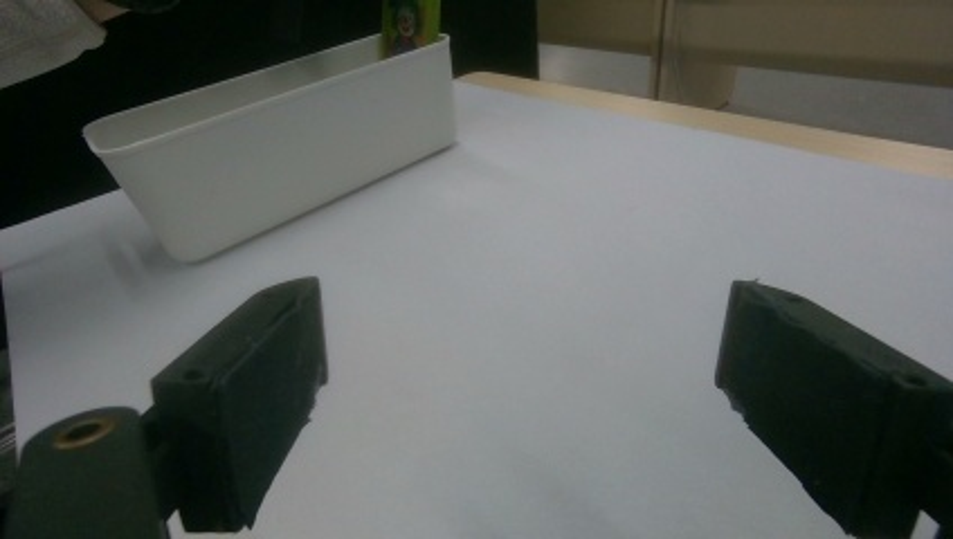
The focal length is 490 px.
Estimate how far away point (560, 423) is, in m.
0.21
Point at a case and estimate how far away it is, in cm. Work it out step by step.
Position in the image: (405, 25)
Edge pixels: (383, 29), (439, 29)
Apparent size = 439 - 383 = 56 px
True size ≈ 5.1 cm
Distance = focal length · true size / apparent size = 490 · 5.1 / 56 = 44.6 cm
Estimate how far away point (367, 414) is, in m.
0.23
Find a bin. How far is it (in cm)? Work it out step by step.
Position in the image: (282, 135)
Edge pixels: (128, 195), (453, 96)
Apparent size = √((453 - 128)² + (195 - 96)²) = 340 px
True size ≈ 25.7 cm
Distance = focal length · true size / apparent size = 490 · 25.7 / 340 = 37.0 cm
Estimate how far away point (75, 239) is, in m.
0.41
